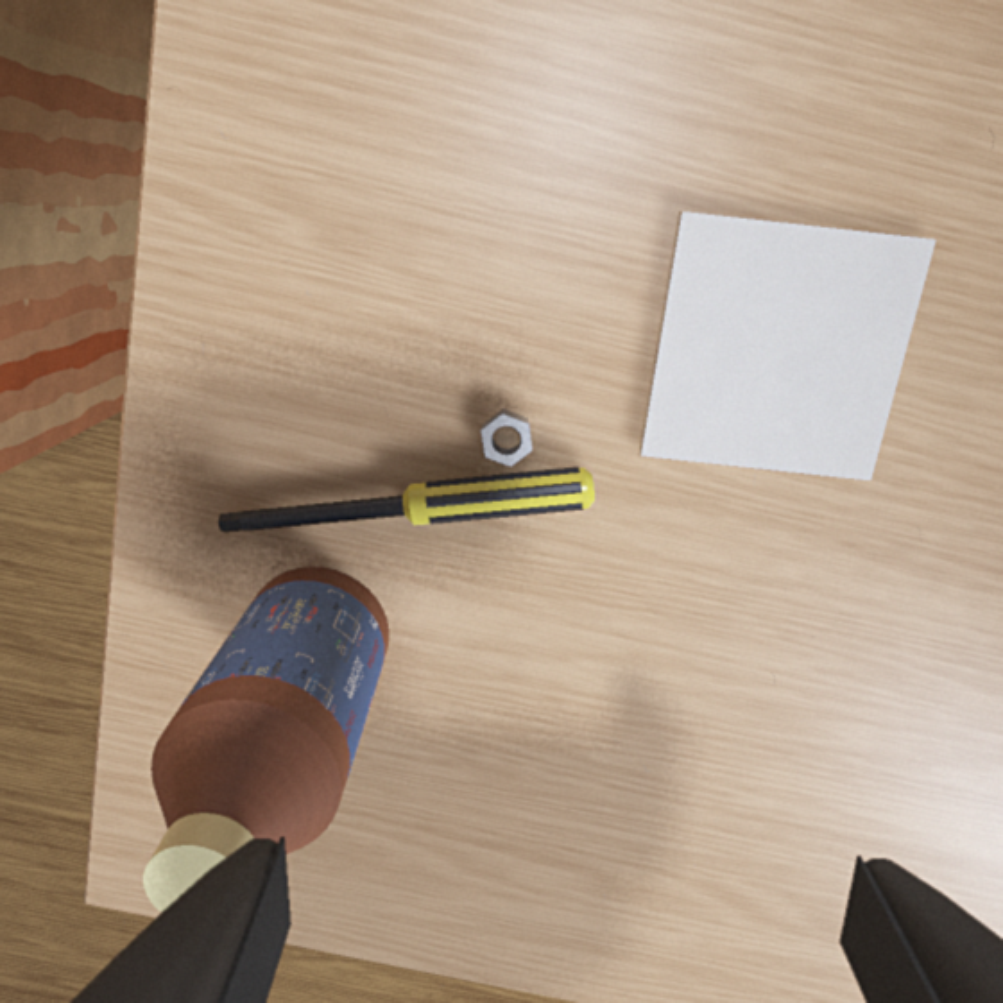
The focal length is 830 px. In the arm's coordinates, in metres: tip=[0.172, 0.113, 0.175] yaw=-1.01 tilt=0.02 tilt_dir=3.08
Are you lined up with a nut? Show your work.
Nut: pixel (505, 454)
Spot straight below the gripper: (540, 436)
Gap right in the picture ≈ -0.014 m
Gap up in the picture ≈ -0.005 m
Picture right, in the arm's axes = (cos(yaw), sin(yaw)) = (cos(-1.01), sin(-1.01)) = (0.532, -0.847)
Picture up, in the arm's axes = (-sin(yaw), cos(yaw)) = (0.847, 0.532)
Move = gap right * picture right + gap up * picture up = -0.014 * (0.532, -0.847) + (-0.005) * (0.847, 0.532) = (-0.012, 0.009) m
Target = tip + move = (0.172, 0.113) + (-0.012, 0.009) = (0.160, 0.122) m
Distance to move = sqrt((-0.012)^2 + 0.009^2) = 0.015 m
Lined up (within 0.02 m)? 0.015 < 0.02, so yes
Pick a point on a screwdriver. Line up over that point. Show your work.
Screwdriver: pixel (439, 502)
Spot straight below the gripper: (540, 436)
Gap right in the picture ≈ -0.040 m
Gap up in the picture ≈ -0.023 m
Picture right, in the arm's axes = (cos(yaw), sin(yaw)) = (cos(-1.01), sin(-1.01)) = (0.532, -0.847)
Picture up, in the arm's axes = (-sin(yaw), cos(yaw)) = (0.847, 0.532)
Move = gap right * picture right + gap up * picture up = -0.040 * (0.532, -0.847) + (-0.023) * (0.847, 0.532) = (-0.041, 0.022) m
Target = tip + move = (0.172, 0.113) + (-0.041, 0.022) = (0.131, 0.135) m
Distance to move = sqrt((-0.041)^2 + 0.022^2) = 0.047 m
Lined up before moving (within 0.02 m)? 0.047 >= 0.02, so no
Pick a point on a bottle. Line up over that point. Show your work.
Bottle: pixel (267, 726)
Spot straight below the gripper: (540, 436)
Gap right in the picture ≈ -0.087 m
Gap up in the picture ≈ -0.068 m
Picture right, in the arm's axes = (cos(yaw), sin(yaw)) = (cos(-1.01), sin(-1.01)) = (0.532, -0.847)
Picture up, in the arm's axes = (-sin(yaw), cos(yaw)) = (0.847, 0.532)
Move = gap right * picture right + gap up * picture up = -0.087 * (0.532, -0.847) + (-0.068) * (0.847, 0.532) = (-0.104, 0.038) m
Target = tip + move = (0.172, 0.113) + (-0.104, 0.038) = (0.068, 0.151) m
Distance to move = sqrt((-0.104)^2 + 0.038^2) = 0.111 m
Lined up before moving (within 0.02 m)? 0.111 >= 0.02, so no
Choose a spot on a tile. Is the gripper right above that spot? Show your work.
Tile: pixel (781, 344)
Spot straight below the gripper: (540, 436)
Gap right in the picture ≈ 0.092 m
Gap up in the picture ≈ 0.043 m
Picture right, in the arm's axes = (cos(yaw), sin(yaw)) = (cos(-1.01), sin(-1.01)) = (0.532, -0.847)
Picture up, in the arm's axes = (-sin(yaw), cos(yaw)) = (0.847, 0.532)
Move = gap right * picture right + gap up * picture up = 0.092 * (0.532, -0.847) + 0.043 * (0.847, 0.532) = (0.085, -0.055) m
Target = tip + move = (0.172, 0.113) + (0.085, -0.055) = (0.257, 0.058) m
Distance to move = sqrt(0.085^2 + (-0.055)^2) = 0.101 m
Lined up (within 0.02 m)? 0.101 >= 0.02, so no
